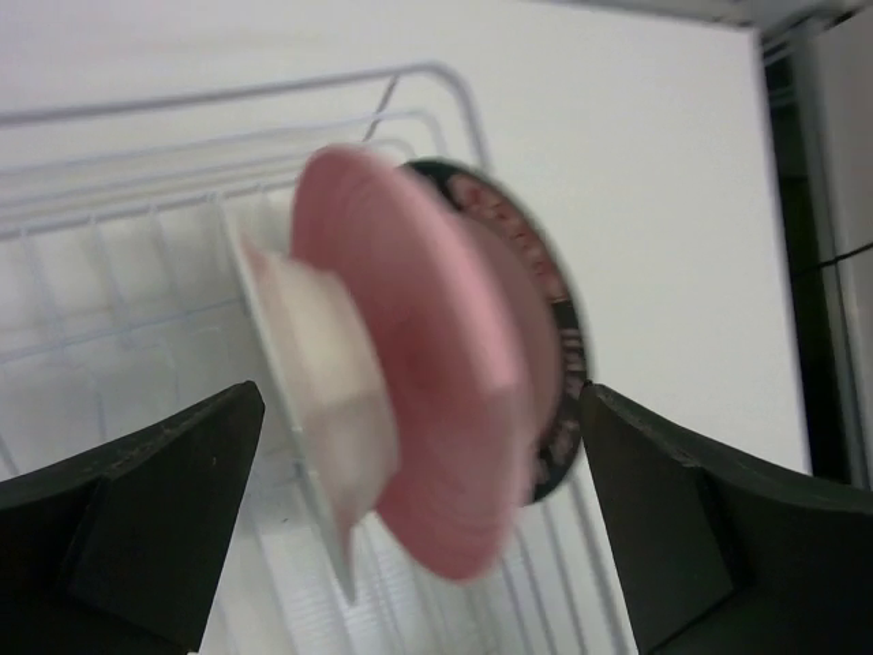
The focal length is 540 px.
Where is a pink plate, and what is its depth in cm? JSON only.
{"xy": [371, 225], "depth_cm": 19.9}
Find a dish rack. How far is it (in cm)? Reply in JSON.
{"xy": [126, 326], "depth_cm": 29.5}
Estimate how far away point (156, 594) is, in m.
0.094
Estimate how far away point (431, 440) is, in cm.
20.2
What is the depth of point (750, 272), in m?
0.487
